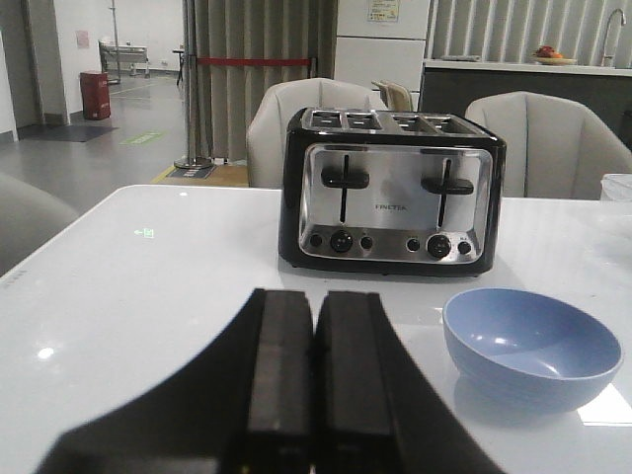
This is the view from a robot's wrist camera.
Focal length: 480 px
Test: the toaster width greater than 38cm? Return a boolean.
False
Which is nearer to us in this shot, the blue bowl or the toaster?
The blue bowl.
